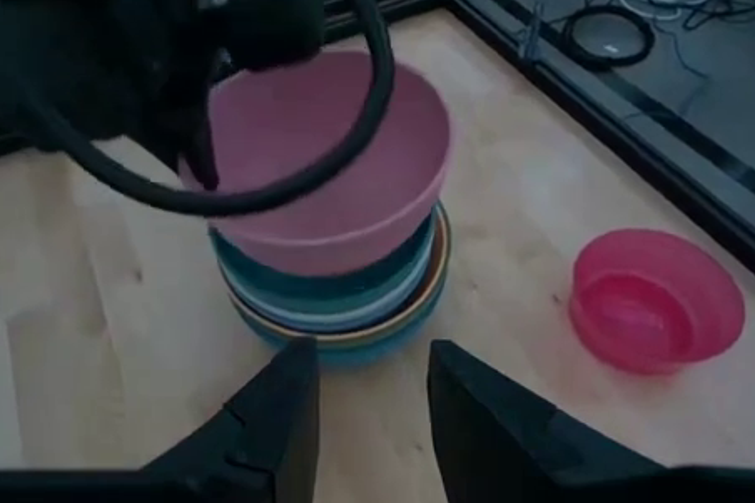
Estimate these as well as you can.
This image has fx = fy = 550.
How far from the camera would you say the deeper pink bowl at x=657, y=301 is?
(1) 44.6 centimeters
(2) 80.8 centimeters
1
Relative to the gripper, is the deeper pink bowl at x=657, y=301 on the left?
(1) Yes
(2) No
2
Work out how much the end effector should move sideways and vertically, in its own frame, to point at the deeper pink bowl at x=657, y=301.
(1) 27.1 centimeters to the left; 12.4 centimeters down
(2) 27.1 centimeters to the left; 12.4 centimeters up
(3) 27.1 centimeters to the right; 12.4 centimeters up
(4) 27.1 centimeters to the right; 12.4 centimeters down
4
